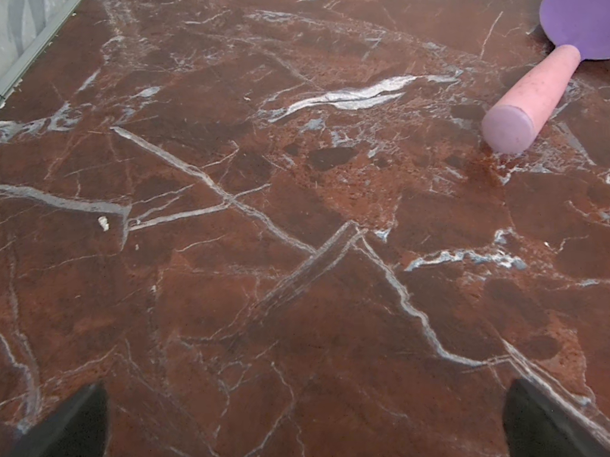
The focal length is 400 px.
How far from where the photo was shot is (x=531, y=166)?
21.6cm

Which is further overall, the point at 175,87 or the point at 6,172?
the point at 175,87

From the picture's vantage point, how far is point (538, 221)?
0.659ft

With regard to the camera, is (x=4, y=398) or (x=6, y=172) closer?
(x=4, y=398)

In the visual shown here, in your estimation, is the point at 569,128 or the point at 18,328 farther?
the point at 569,128

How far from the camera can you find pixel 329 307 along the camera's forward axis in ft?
0.593

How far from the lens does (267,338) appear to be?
175 millimetres

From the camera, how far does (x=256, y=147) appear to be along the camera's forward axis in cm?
22.5

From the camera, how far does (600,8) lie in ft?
0.853

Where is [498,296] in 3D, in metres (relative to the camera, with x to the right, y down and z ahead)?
(0.086, 0.027, 0.183)

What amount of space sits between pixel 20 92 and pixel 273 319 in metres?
0.216

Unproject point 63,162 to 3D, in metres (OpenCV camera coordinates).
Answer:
(-0.135, -0.035, 0.221)

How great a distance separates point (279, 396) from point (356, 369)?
0.105 ft

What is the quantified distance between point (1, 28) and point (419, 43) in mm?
342

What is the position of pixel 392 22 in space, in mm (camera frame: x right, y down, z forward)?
(65, -142, 281)

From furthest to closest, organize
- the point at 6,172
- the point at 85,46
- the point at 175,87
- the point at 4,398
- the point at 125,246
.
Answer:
the point at 85,46 → the point at 175,87 → the point at 6,172 → the point at 125,246 → the point at 4,398

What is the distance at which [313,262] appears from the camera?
191 millimetres

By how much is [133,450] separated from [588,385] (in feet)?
0.573

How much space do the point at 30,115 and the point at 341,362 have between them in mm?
226

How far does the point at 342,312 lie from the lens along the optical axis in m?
0.180

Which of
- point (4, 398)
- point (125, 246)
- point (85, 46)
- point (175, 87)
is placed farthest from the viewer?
point (85, 46)

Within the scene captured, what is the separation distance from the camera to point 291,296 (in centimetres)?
18.4

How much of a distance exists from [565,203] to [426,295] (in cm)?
9.1
